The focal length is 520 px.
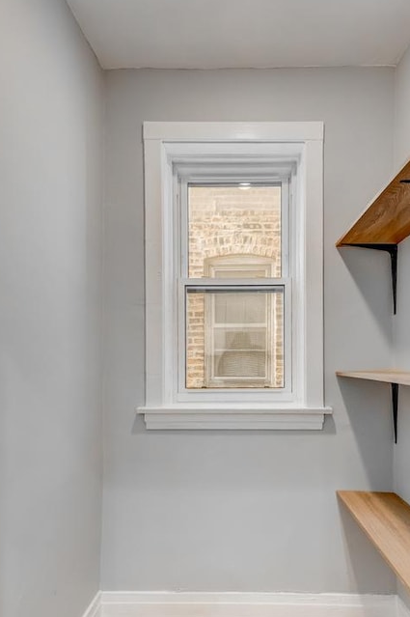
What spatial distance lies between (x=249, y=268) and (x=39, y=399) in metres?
1.19

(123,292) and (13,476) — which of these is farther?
(123,292)

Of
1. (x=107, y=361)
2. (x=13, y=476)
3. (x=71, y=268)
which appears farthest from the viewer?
(x=107, y=361)

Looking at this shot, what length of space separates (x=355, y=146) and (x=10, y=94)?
1.42 meters

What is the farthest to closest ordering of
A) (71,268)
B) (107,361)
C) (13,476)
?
1. (107,361)
2. (71,268)
3. (13,476)

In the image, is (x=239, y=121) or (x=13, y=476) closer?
(x=13, y=476)

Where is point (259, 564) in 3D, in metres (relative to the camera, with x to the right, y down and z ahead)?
(0.23, 1.11, 2.15)

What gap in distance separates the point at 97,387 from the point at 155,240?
26.8 inches

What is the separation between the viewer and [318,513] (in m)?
2.15

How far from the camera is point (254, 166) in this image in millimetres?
2450

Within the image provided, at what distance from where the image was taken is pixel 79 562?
1934mm

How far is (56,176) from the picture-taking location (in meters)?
1.82

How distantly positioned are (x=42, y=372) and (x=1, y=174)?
58 cm

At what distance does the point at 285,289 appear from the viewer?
240 cm

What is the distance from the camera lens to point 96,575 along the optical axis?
7.07ft

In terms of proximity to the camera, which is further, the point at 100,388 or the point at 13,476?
the point at 100,388

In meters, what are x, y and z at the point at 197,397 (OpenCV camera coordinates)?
(-0.03, 0.41, 2.38)

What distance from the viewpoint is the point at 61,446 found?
5.82 feet

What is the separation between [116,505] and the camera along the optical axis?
224 cm

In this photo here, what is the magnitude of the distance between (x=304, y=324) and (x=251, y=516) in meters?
0.87

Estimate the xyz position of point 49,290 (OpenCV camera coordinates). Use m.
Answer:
(-0.50, -0.05, 1.73)

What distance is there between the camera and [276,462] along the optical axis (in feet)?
7.21

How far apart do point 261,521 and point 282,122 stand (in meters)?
1.74
